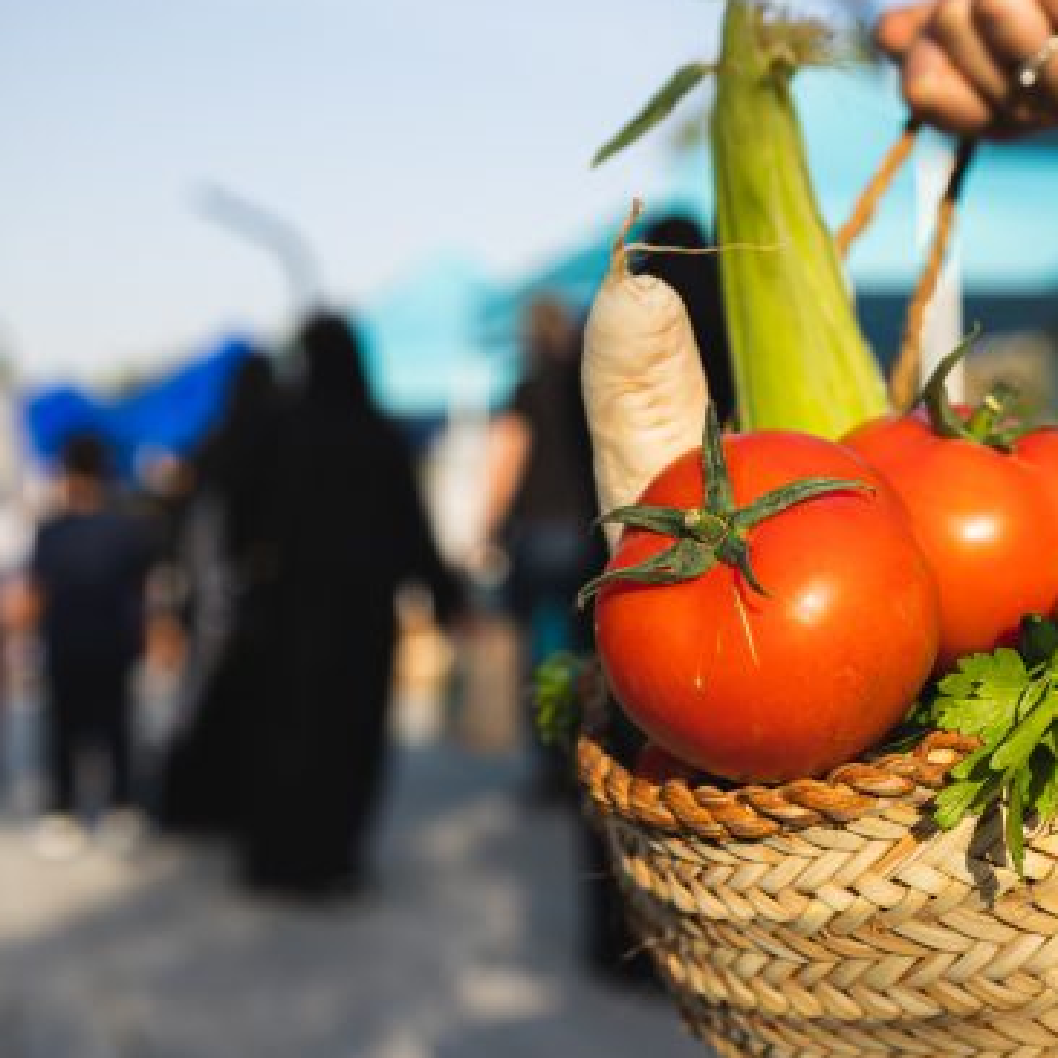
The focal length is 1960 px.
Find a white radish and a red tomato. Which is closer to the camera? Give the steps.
White radish: at (640, 380), depth ≈ 55.1 cm
Red tomato: at (779, 637), depth ≈ 47.7 cm
Depths: 47.7 < 55.1
Closer to the camera: red tomato
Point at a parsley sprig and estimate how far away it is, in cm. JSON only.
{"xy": [1044, 709], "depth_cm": 45.9}
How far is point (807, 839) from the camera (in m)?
0.479
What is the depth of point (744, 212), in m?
0.642
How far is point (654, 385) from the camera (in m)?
0.552
